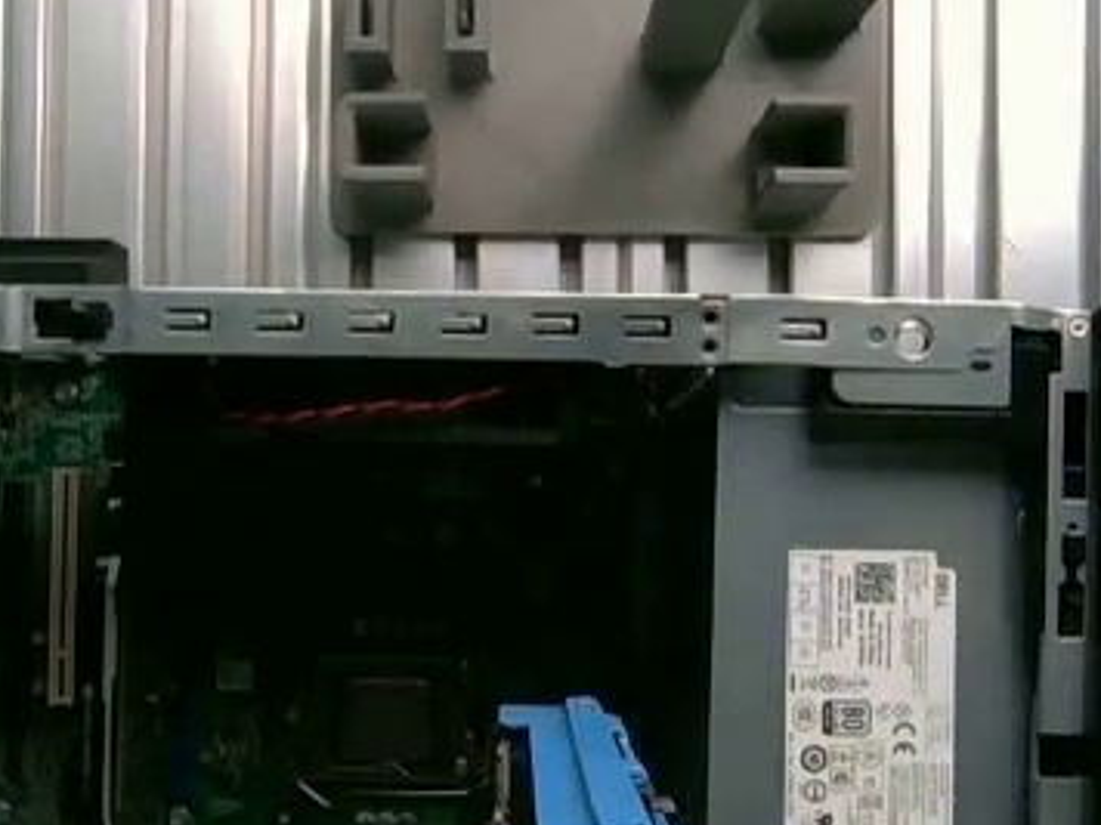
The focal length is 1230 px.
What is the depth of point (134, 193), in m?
0.46
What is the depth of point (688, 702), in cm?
35.5
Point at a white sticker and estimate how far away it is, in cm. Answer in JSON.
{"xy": [870, 613], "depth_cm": 30.6}
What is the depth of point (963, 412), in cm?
29.5
